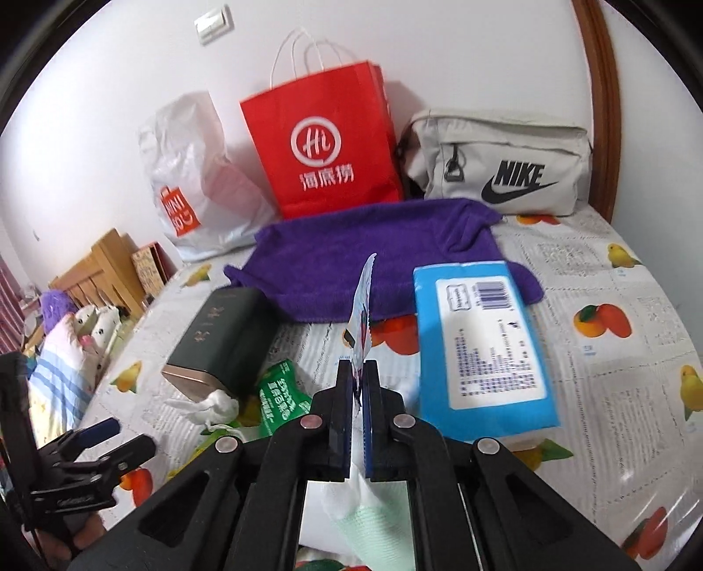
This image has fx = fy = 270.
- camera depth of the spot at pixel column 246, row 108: 35.0 cm
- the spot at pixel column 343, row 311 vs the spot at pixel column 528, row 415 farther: the spot at pixel column 343, row 311
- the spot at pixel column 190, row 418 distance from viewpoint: 20.5 cm
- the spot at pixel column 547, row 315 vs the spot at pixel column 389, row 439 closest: the spot at pixel column 389, row 439
